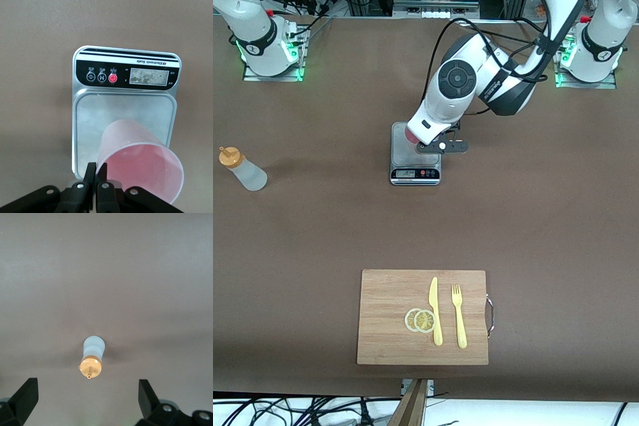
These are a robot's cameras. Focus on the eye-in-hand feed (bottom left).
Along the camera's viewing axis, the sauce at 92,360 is 41.6 cm out.
